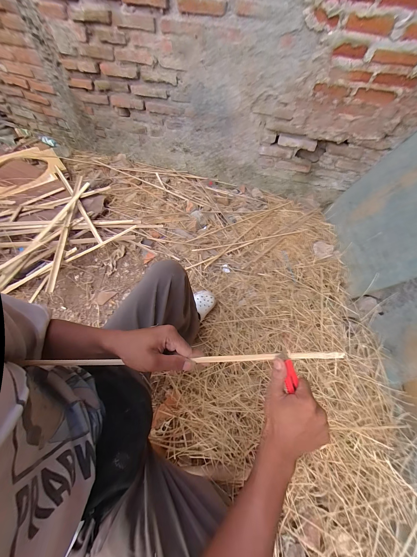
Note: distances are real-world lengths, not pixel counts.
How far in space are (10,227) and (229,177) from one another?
1301mm

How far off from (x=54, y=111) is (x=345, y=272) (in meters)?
2.146

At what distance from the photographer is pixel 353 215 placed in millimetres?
1147

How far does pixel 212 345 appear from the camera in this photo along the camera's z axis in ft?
2.828

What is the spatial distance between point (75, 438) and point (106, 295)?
2.351 feet

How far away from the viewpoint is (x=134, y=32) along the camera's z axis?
3.351 ft

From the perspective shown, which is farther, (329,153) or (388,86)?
(329,153)

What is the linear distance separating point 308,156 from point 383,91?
0.411 meters

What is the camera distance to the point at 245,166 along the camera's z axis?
1.351 meters

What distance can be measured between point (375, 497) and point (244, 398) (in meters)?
0.430

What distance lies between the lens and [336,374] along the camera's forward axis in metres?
0.780

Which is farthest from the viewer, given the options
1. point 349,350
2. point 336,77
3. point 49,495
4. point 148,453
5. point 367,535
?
point 336,77

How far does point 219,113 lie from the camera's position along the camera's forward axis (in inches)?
46.14

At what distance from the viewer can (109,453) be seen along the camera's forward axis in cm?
36.8

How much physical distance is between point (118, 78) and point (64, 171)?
654mm

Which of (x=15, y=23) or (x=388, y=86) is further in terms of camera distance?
(x=15, y=23)

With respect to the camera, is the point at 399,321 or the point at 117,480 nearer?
the point at 117,480

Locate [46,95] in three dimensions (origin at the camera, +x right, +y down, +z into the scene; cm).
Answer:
(-109.1, -122.9, 137.7)

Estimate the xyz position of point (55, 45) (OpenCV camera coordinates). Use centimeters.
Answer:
(-87.0, -131.8, 116.2)

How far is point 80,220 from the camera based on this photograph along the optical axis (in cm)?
109.3

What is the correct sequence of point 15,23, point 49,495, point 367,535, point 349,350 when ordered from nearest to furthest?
point 49,495, point 367,535, point 349,350, point 15,23

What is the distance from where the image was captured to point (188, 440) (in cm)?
68.6

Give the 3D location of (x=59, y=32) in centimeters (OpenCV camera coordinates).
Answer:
(-81.1, -133.3, 111.4)
